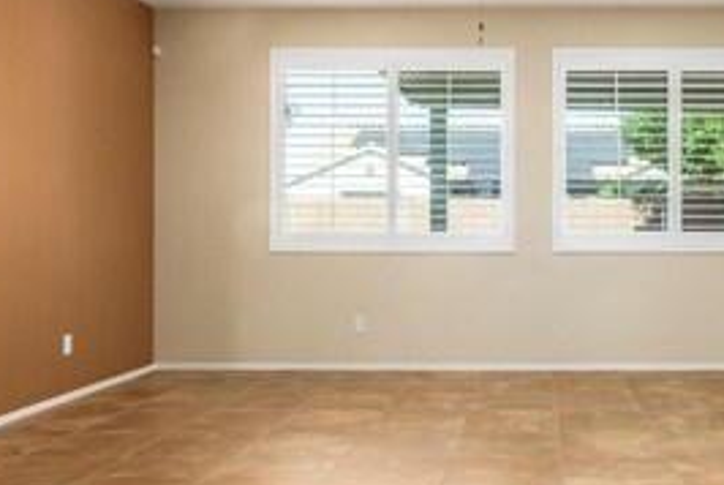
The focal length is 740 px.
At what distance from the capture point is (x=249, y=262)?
6371mm

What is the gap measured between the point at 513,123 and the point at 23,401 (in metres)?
3.77

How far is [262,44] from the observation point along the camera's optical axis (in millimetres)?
6301

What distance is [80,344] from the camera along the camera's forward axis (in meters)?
5.66

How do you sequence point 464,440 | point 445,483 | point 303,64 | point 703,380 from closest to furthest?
point 445,483 → point 464,440 → point 703,380 → point 303,64

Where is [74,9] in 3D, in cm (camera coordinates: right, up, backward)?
(-185, 159, -552)

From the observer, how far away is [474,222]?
5.96 m

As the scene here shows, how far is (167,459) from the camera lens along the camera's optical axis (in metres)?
4.07

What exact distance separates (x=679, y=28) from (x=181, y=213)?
4.30 metres

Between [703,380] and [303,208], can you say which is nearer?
[703,380]

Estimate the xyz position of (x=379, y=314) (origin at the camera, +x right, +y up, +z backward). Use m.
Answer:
(0.20, -0.57, -6.14)

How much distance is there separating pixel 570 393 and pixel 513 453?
140 centimetres

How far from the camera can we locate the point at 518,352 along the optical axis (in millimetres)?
5890

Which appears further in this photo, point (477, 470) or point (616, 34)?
point (616, 34)

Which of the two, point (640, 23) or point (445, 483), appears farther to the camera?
point (640, 23)

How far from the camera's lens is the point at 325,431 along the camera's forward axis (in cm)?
440

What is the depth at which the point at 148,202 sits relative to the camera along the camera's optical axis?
254 inches

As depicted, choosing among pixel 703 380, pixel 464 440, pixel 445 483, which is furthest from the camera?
pixel 703 380

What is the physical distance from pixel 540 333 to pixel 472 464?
2.43 m

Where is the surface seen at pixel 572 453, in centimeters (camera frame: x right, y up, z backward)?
(108, -107, -367)

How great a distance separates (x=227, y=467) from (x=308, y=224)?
2.72 metres

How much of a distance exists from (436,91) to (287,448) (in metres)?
3.12

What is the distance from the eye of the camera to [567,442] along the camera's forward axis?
3.86 metres
